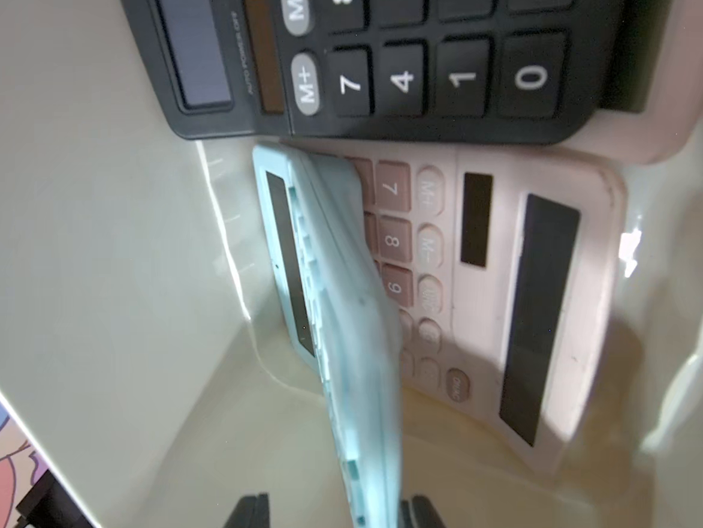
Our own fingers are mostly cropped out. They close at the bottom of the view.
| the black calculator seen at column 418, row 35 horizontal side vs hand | right |
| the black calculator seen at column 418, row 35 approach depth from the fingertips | 6.5 centimetres |
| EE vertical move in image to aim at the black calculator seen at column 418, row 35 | up |
